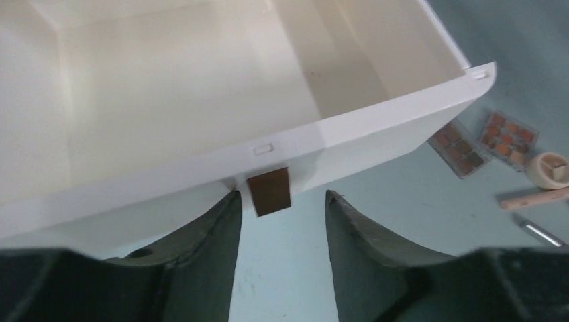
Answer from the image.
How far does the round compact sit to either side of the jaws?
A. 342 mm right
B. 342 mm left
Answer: A. 342 mm right
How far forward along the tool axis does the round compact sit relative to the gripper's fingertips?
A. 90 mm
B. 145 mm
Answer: B. 145 mm
